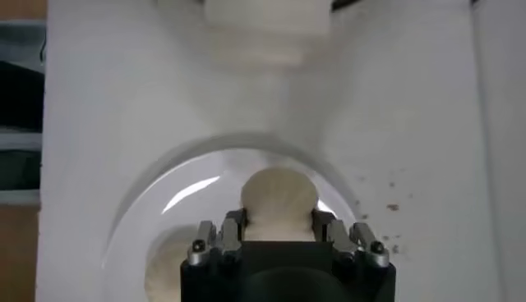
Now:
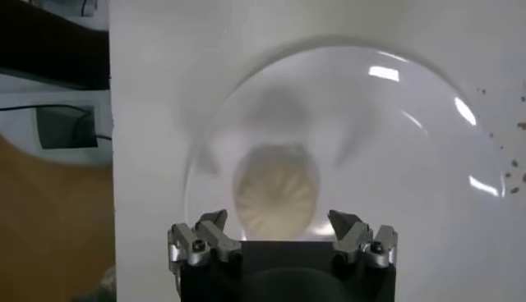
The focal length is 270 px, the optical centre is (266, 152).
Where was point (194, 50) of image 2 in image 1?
[120, 159]
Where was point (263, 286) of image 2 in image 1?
on the gripper
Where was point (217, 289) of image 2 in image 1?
on the gripper
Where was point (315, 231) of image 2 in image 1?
hidden
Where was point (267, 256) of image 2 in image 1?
on the gripper
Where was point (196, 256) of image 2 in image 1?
on the gripper
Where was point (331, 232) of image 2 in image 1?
hidden
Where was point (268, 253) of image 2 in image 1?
on the gripper
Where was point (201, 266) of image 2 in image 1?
on the gripper
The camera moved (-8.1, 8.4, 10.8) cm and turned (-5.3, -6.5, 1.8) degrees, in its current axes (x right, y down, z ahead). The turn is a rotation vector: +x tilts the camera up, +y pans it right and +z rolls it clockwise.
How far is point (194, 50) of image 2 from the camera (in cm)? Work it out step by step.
Match in image 1: (120, 159)
Lens distortion: small
With the camera's turn undone = (120, 159) rotated by (5.3, 6.5, -1.8) degrees = (157, 138)
Disparity in y = 138 − 50 = 88 px
Pixels from centre = 138 − 152 = -14 px
Depth = (focal length × move down − pixels from centre × move ahead) / disparity = (270 × 8.4 − (-14) × 10.8) / 88 = (2268 − (-151.2)) / 88 = 2419.2 / 88 = 27.5 cm
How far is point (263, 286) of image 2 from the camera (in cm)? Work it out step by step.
Match in image 1: it moves with the camera, so can't triangulate
Depth by eye ≈ 12.5 cm
